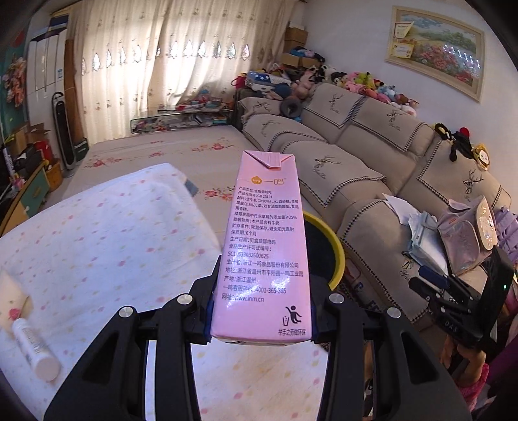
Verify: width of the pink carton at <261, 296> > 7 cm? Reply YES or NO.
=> NO
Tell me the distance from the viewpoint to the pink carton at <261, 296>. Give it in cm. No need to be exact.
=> 7 cm
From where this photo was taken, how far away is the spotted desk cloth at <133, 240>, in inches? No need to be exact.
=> 10 in
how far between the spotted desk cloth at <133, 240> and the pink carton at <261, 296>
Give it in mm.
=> 270 mm
